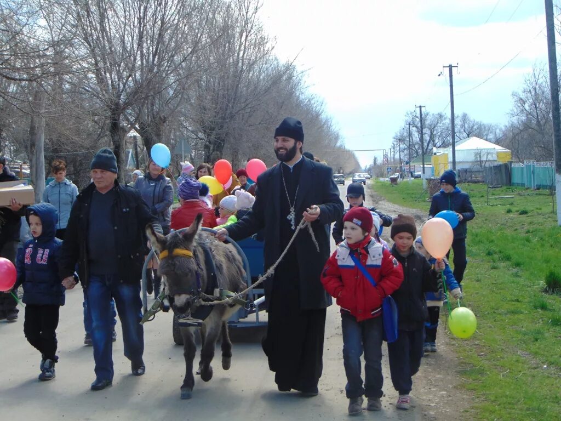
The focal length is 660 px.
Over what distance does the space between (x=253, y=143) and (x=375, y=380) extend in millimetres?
26052

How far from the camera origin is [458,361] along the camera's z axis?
22.5 feet

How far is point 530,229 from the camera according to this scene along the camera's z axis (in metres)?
18.4

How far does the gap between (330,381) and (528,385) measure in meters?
1.77

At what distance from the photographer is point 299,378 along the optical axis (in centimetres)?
573

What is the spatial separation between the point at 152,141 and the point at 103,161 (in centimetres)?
1460

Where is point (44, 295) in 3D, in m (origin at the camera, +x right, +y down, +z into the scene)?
(-2.26, 0.81, 6.34)

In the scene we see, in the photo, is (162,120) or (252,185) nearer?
(252,185)

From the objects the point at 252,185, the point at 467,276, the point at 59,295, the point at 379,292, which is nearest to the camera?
the point at 379,292

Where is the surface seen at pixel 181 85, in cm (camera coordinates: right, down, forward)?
(-289, -366, 1936)

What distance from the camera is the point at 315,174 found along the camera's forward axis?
5.80 metres

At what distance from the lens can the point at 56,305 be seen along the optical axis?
643cm

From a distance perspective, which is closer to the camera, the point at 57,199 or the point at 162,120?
the point at 57,199

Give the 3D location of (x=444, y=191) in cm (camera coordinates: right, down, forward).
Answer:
(228, -27, 919)

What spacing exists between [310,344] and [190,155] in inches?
1020

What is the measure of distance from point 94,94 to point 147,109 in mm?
3067

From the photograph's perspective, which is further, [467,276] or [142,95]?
[142,95]

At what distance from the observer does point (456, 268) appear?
9.14 metres

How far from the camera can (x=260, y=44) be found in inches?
1121

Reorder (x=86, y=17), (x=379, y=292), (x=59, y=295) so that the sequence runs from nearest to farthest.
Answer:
(x=379, y=292)
(x=59, y=295)
(x=86, y=17)

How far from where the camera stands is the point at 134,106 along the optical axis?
1808 centimetres

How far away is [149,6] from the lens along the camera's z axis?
18734mm

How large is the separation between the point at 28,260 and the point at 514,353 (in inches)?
198
